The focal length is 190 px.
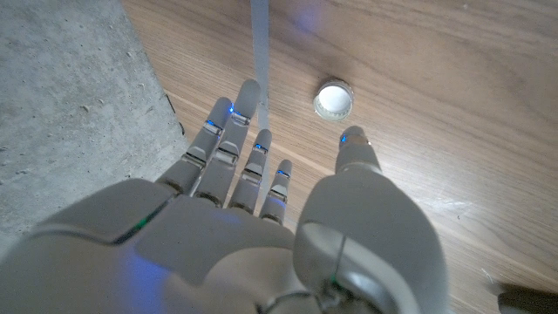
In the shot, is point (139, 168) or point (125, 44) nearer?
point (125, 44)

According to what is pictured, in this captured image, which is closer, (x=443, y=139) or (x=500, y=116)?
(x=500, y=116)

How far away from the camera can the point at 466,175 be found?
0.623 ft

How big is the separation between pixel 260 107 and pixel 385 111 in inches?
6.05

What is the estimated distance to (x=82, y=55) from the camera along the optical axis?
0.25 metres

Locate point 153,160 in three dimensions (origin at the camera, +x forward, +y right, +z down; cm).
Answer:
(42.3, -26.6, -0.3)

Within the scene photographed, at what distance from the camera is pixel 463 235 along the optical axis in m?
0.24

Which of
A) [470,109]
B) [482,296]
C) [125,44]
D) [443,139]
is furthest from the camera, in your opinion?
[482,296]

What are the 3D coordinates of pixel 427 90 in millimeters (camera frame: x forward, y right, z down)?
(157, 124, -54)

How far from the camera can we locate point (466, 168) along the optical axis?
185 millimetres

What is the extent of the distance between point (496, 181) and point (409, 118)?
98 mm

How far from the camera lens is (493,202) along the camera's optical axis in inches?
7.71

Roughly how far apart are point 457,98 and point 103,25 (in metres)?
0.41

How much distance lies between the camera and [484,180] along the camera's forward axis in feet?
0.60

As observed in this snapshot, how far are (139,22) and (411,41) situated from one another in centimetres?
33.2

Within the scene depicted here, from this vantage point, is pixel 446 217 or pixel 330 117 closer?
pixel 330 117

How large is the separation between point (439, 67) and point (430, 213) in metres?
0.18

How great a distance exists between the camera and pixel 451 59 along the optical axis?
0.14 metres

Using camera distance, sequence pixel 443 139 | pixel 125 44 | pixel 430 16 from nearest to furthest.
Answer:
1. pixel 430 16
2. pixel 443 139
3. pixel 125 44

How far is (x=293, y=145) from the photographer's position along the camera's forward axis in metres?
0.29

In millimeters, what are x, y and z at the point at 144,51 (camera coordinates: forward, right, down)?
(315, -213, -165)

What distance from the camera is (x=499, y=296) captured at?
0.898 ft

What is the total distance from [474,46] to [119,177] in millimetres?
500
